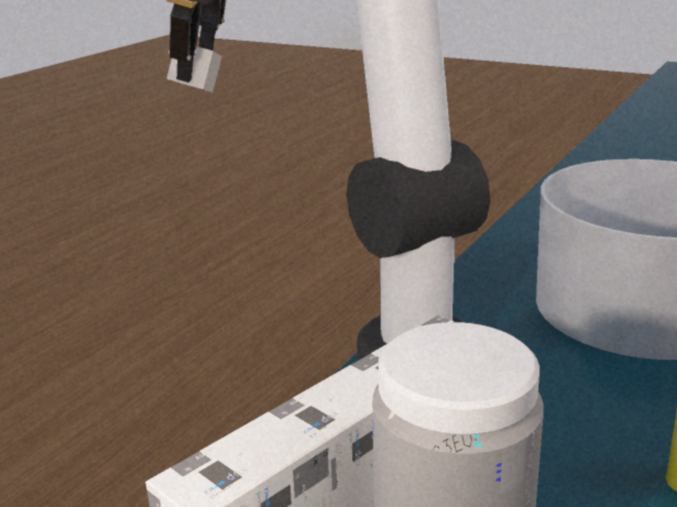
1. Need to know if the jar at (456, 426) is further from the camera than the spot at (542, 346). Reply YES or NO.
NO
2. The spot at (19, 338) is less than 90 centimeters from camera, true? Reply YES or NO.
NO
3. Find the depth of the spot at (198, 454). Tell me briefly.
38.0 centimeters, roughly.
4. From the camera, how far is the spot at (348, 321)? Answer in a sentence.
The spot at (348, 321) sits about 227.2 centimeters away.
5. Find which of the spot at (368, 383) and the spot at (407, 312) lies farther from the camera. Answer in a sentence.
The spot at (407, 312) sits farther back.
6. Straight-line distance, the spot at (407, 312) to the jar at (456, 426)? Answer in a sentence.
The distance is about 23.3 centimeters.
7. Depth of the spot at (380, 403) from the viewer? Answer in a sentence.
The spot at (380, 403) sits about 34.8 centimeters away.
